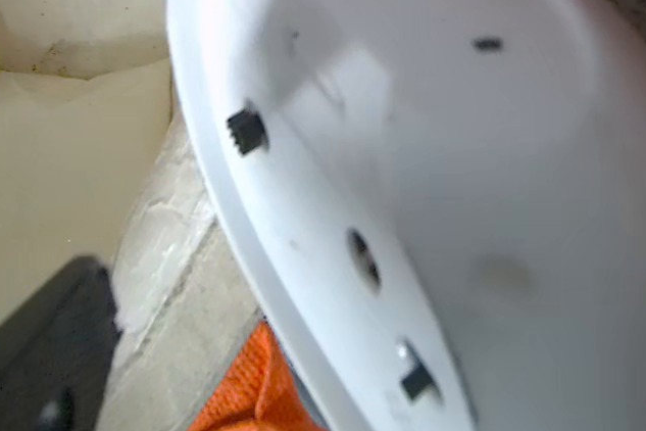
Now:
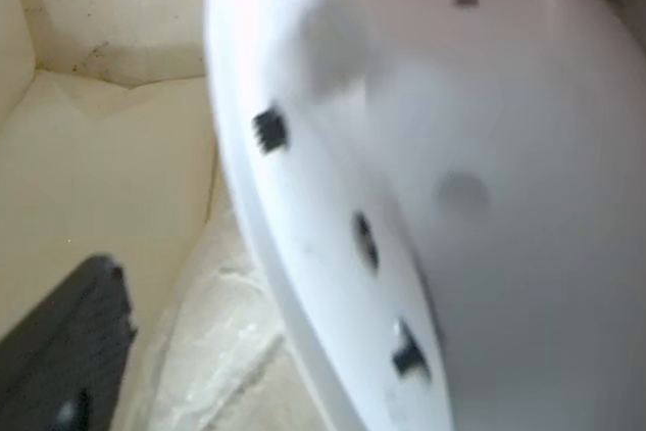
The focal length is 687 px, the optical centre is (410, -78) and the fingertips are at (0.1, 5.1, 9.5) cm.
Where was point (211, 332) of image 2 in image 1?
[143, 258]
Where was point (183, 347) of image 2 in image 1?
[122, 278]
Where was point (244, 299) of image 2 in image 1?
[167, 223]
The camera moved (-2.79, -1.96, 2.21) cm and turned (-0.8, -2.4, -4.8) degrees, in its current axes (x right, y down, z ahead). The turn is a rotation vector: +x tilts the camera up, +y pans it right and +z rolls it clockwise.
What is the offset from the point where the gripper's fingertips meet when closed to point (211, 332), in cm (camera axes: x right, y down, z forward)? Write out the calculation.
In image 1: (143, 258)
Lens distortion: small
Corrected for the turn = (143, 258) rotated by (0.8, 2.4, 4.8) degrees = (151, 219)
Disparity in y = 219 - 332 = -113 px
Pixels from centre = 219 - (-78) = 297 px
Depth = (focal length * move down - pixels from centre * move ahead) / disparity = (687 * (-1.96) - 297 * 2.21) / (-113) = (-1346.52 - 656.37) / (-113) = -2002.89 / (-113) = 17.7 cm
Right of the camera ≈ -5.2 cm
Down from the camera ≈ 9.8 cm
Offset = (right, down, depth) - fingertips = (-5.2, 9.8, 17.7) - (0.1, 5.1, 9.5) = (-5.3, 4.7, 8.2) cm
Would the fingertips close on that exact spot? no
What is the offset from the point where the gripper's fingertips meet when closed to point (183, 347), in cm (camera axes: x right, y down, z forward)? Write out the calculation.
In image 1: (122, 278)
Lens distortion: small
Corrected for the turn = (122, 278) rotated by (0.8, 2.4, 4.8) degrees = (130, 236)
Disparity in y = 236 - 347 = -111 px
Pixels from centre = 236 - (-78) = 314 px
Depth = (focal length * move down - pixels from centre * move ahead) / disparity = (687 * (-1.96) - 314 * 2.21) / (-111) = (-1346.52 - 693.94) / (-111) = -2040.46 / (-111) = 18.4 cm
Right of the camera ≈ -6.1 cm
Down from the camera ≈ 10.6 cm
Offset = (right, down, depth) - fingertips = (-6.1, 10.6, 18.4) - (0.1, 5.1, 9.5) = (-6.2, 5.5, 8.9) cm
Would the fingertips close on that exact spot? no
